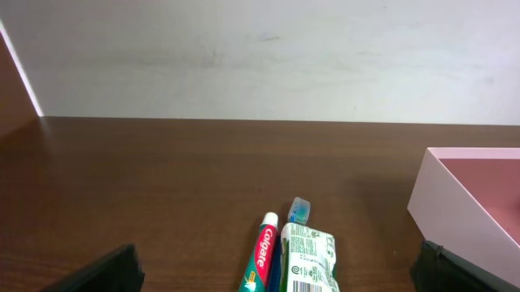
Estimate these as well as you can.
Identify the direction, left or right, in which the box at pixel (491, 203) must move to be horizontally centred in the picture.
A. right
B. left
B
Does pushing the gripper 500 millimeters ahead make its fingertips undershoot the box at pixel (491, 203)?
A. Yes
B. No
B
